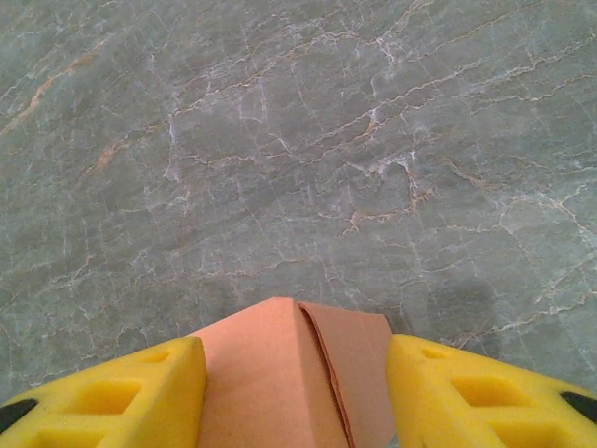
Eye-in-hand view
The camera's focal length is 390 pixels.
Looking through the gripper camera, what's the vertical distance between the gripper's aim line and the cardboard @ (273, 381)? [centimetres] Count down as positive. +1.2
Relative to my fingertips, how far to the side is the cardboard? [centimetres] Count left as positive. +0.6
